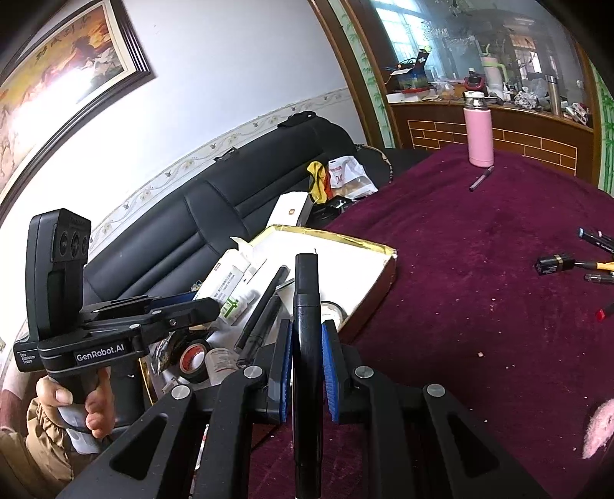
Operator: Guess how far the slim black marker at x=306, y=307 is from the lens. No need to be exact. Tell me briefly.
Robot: Somewhere near 12 cm.
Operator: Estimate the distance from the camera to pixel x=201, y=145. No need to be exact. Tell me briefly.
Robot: About 111 cm from the camera.
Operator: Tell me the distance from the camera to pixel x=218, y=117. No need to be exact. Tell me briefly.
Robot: Roughly 110 cm from the viewpoint.
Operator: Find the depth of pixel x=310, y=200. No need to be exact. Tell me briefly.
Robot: Somewhere near 110 cm.
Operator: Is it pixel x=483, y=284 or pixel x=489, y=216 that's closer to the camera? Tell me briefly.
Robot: Should be pixel x=483, y=284.
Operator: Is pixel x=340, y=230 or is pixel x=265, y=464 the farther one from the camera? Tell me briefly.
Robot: Pixel x=340, y=230.
